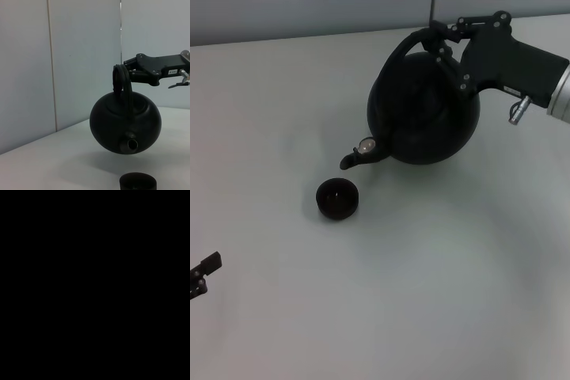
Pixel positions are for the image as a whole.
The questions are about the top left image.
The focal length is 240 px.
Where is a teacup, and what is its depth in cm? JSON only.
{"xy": [137, 182], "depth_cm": 35.8}
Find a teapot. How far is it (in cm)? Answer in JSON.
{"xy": [126, 123], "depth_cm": 38.2}
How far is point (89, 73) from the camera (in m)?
0.801
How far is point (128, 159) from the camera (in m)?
0.480
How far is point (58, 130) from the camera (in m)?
0.696
